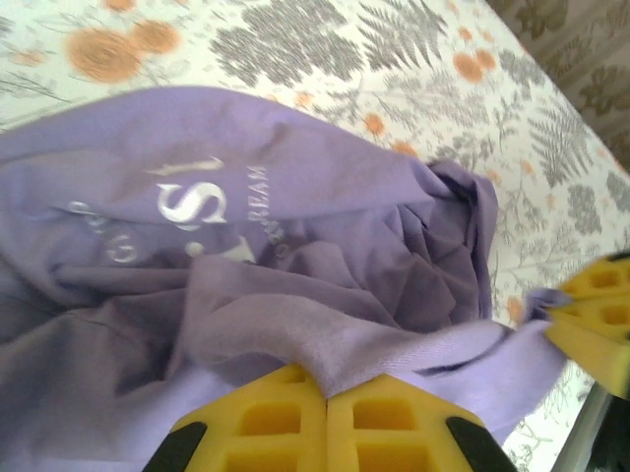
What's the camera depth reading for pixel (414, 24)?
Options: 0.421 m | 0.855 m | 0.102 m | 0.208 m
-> 0.421 m
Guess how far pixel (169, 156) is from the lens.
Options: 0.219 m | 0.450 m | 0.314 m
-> 0.219 m
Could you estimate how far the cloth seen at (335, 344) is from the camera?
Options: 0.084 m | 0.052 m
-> 0.084 m
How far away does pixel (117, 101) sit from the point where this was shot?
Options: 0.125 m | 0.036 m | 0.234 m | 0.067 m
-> 0.234 m
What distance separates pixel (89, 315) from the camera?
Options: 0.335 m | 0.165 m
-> 0.165 m
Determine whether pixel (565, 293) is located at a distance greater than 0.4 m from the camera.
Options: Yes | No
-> No
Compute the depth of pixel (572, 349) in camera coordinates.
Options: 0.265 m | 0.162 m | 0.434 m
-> 0.162 m
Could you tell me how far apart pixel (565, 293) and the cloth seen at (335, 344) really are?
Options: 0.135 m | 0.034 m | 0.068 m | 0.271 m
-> 0.135 m
